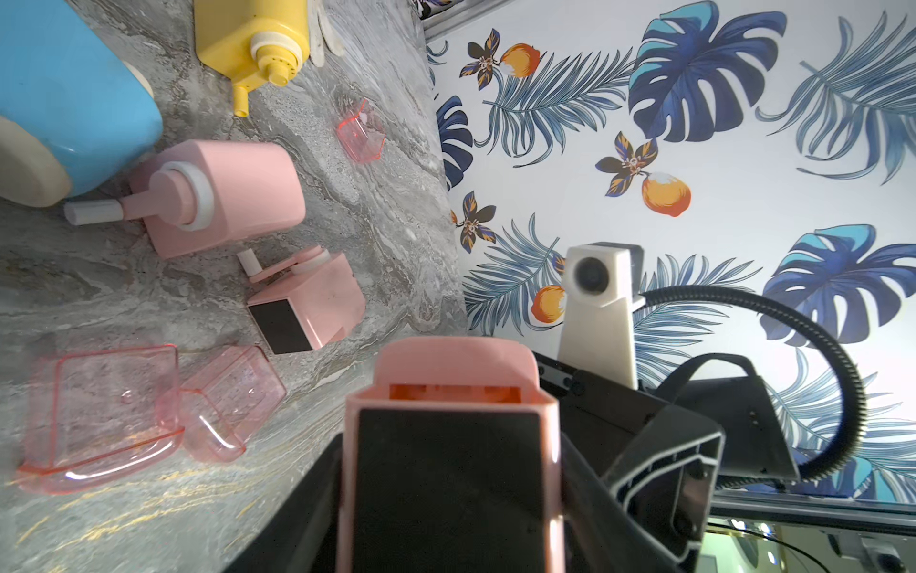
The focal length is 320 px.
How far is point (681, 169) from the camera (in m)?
0.601
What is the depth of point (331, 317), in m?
0.268
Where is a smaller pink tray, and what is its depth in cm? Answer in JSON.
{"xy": [231, 398], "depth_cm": 21.0}
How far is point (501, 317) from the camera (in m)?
0.748
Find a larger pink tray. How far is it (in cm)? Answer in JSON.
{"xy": [103, 402], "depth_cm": 17.6}
